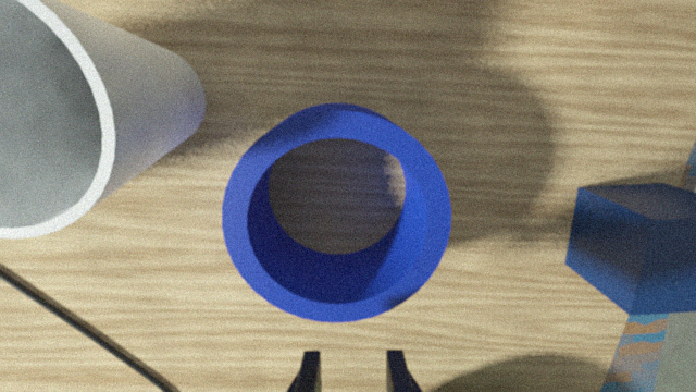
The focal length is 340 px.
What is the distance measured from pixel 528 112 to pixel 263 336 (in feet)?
0.669

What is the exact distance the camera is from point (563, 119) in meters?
0.182

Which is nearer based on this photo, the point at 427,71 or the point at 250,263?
the point at 250,263

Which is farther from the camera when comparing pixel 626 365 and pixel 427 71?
pixel 626 365

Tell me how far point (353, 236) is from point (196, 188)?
9.1cm

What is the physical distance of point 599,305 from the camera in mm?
220

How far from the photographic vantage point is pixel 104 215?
190 mm

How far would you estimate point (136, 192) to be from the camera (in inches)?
7.35

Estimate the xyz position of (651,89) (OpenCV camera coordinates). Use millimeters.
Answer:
(158, -56, 178)

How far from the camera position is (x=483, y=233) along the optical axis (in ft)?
0.660

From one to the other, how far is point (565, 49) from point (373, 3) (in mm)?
98

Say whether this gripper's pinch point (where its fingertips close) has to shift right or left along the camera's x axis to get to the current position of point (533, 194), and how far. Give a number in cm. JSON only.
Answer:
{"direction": "right", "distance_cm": 10.3}

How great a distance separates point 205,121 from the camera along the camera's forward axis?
0.176 meters

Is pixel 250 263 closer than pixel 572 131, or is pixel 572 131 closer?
pixel 250 263

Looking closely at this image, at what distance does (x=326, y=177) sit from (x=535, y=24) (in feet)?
0.420

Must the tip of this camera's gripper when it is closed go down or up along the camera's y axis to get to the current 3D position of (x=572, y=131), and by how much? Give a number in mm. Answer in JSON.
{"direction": "up", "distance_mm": 105}

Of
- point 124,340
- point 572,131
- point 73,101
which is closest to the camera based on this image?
point 73,101

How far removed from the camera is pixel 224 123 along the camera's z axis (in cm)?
17.7

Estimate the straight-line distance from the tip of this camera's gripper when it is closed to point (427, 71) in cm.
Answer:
14.2

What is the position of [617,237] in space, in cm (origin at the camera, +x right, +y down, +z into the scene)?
(13.2, 2.1, 16.8)

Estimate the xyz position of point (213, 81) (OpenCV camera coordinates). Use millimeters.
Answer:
(-67, -57, 170)

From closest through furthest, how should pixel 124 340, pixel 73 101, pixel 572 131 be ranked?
pixel 73 101
pixel 572 131
pixel 124 340

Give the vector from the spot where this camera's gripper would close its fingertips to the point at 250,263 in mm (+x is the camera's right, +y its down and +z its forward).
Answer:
(-45, -41, 11)

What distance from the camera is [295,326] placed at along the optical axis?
217mm

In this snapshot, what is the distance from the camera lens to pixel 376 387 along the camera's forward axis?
235 millimetres

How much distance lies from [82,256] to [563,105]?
0.916ft

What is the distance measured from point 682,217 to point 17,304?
353 millimetres
